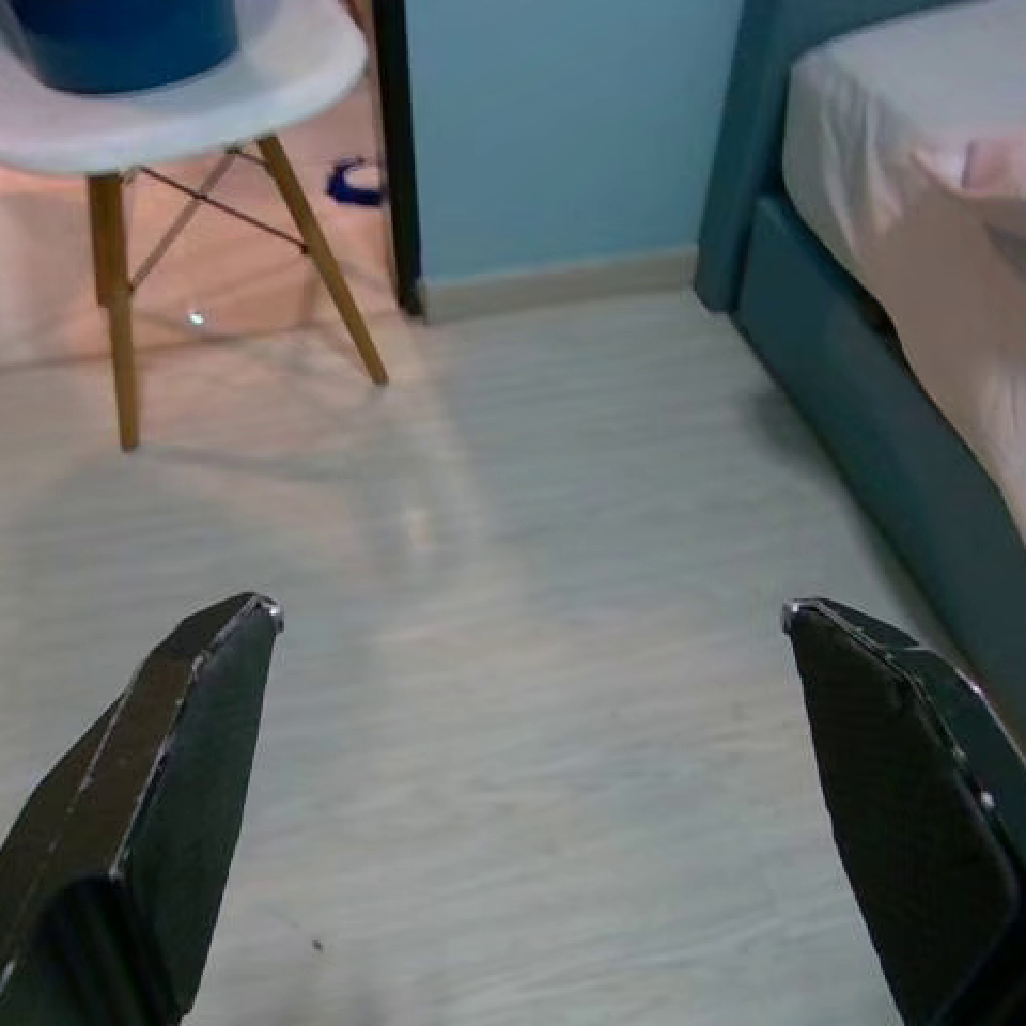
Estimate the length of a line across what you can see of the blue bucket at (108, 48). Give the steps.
Actual span ≈ 20.3 cm
Opposite edges: (28, 48), (236, 48)
Span in the image = 236 - 28 = 208 px
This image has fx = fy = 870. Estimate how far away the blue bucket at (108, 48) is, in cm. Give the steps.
Distance = focal length · actual span / span in the image = 870 · 20.3 / 208 = 84.9 cm
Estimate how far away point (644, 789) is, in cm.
83.7
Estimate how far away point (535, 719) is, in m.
0.880
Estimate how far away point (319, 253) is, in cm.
106.3
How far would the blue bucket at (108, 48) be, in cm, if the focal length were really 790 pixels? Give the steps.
Distance = focal length · actual span / span in the image = 790 · 20.3 / 208 = 77.1 cm
